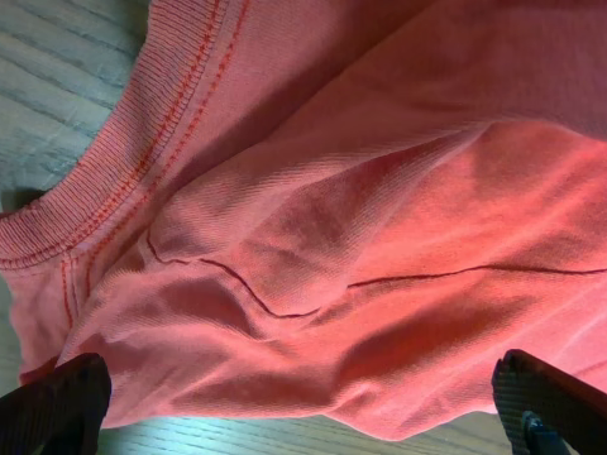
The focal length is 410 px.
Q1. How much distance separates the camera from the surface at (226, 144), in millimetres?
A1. 126 millimetres

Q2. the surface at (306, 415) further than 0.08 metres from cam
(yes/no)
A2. Yes

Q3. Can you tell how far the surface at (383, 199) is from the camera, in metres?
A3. 0.128 metres

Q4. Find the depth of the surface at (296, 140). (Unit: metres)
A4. 0.122 metres

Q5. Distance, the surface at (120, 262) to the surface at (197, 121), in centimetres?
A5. 5.5 centimetres

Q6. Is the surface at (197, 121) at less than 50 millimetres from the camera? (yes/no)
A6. No

